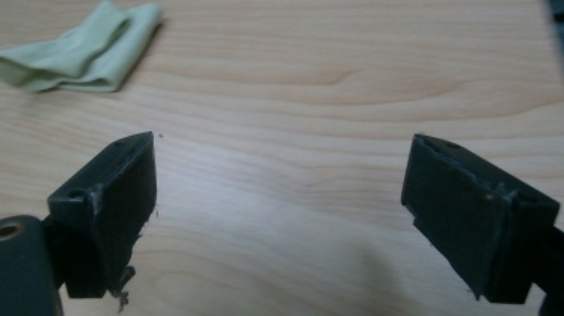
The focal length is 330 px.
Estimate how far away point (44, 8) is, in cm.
31.2
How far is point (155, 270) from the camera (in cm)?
12.8
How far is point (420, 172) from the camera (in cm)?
8.6
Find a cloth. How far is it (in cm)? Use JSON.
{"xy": [84, 61], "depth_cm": 21.3}
